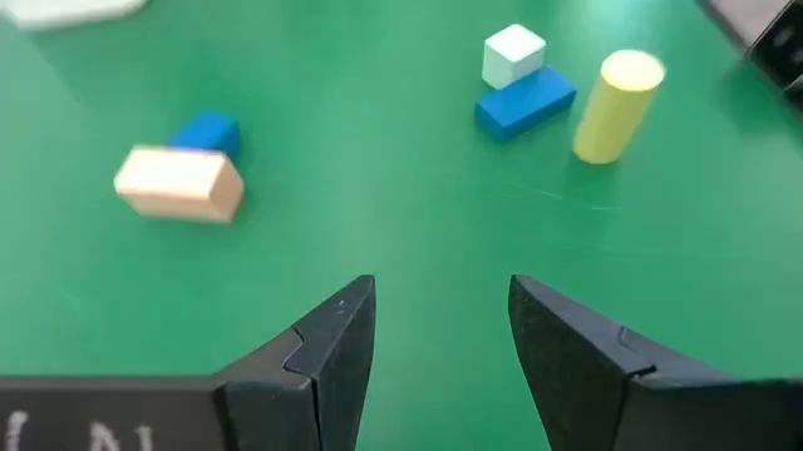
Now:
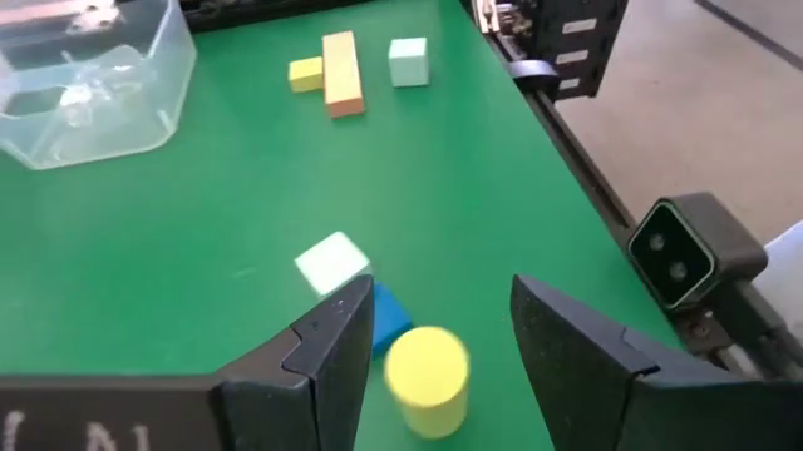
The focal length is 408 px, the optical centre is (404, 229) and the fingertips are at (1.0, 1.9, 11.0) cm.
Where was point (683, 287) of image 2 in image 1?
[799, 68]
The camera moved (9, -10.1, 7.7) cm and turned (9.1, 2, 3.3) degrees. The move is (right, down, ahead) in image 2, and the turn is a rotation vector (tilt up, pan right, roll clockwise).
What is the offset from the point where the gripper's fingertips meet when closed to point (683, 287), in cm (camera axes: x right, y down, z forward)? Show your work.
Same point in image 1: (799, 68)
Lens distortion: small
With the camera's turn undone = (799, 68) rotated by (-9.1, -2, -3.3) degrees = (746, 123)
Disparity in y = 123 - 287 = -164 px
Pixels from centre = 123 - 229 = -106 px
Depth = (focal length * move down - pixels from centre * move ahead) / disparity = (408 * (-10.1) - (-106) * 7.7) / (-164) = (-4120.8 - (-816.2)) / (-164) = -3304.6 / (-164) = 20.1 cm
Right of the camera ~ 13.9 cm
Down from the camera ~ 2.9 cm
From the fingertips = (right, down, depth) - fingertips = (13.9, 2.9, 20.1) - (1.0, 1.9, 11.0) = (12.9, 1.0, 9.1) cm
Is that point where the fingertips would close? no
